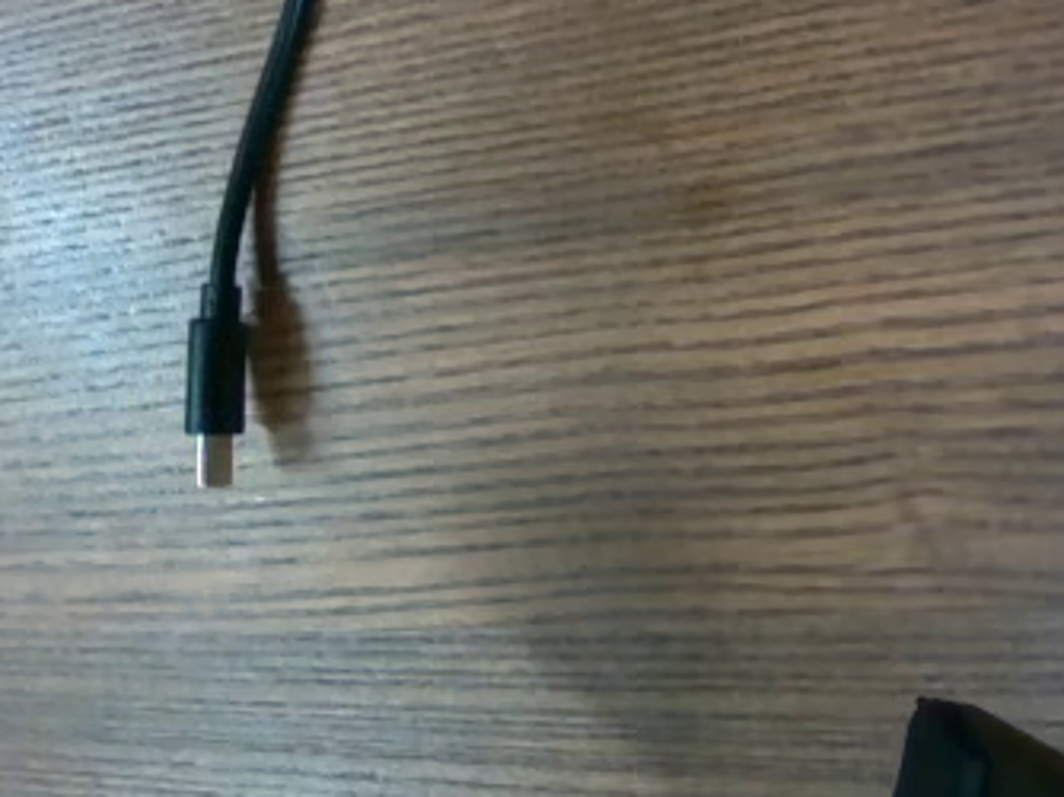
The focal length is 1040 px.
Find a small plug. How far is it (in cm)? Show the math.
Pixel: (218, 339)
Edge pixels: (212, 486), (219, 292)
Apparent size = √((219 − 212)² + (486 − 292)²) = 194 px
Real size ≈ 2.8 cm
Depth = focal length × real size ÷ apparent size = 1040 × 2.8 ÷ 194 = 15.0 cm
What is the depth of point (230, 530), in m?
0.15
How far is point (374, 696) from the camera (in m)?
0.15
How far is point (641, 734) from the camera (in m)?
0.14
